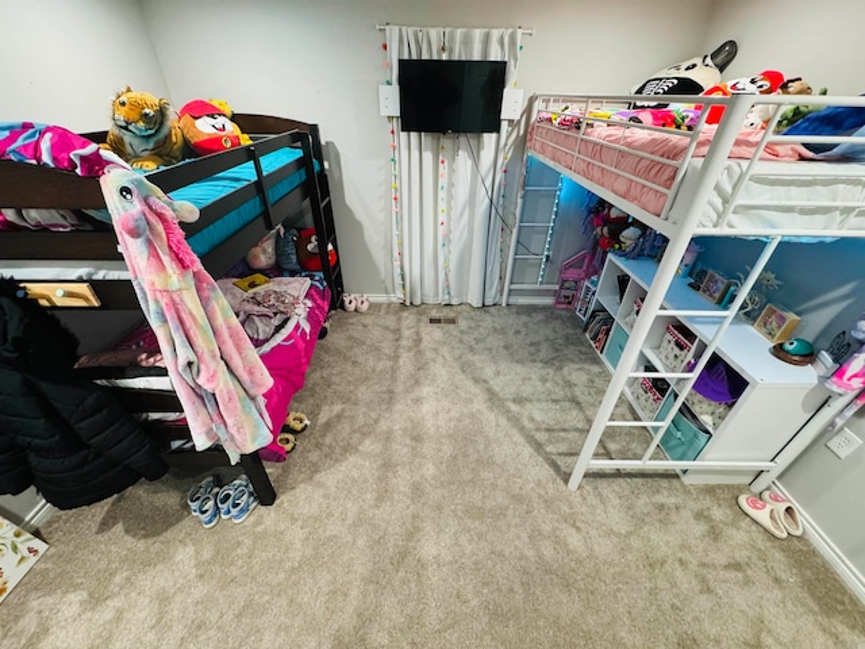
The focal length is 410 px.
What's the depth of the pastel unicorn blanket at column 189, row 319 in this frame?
I'd estimate 113.7 centimeters.
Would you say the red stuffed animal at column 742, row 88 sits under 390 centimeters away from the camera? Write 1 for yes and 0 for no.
1
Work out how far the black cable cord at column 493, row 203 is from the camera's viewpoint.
I'd say 267.8 centimeters.
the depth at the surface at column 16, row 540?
143.1 centimeters.
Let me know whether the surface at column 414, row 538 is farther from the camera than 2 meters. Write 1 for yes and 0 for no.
0
